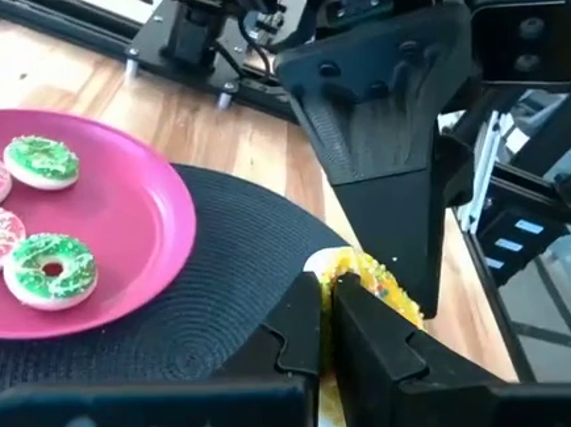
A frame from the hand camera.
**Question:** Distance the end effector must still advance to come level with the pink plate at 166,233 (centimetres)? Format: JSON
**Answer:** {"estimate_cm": 21}

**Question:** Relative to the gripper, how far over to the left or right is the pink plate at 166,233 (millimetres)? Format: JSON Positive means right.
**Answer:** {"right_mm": -109}

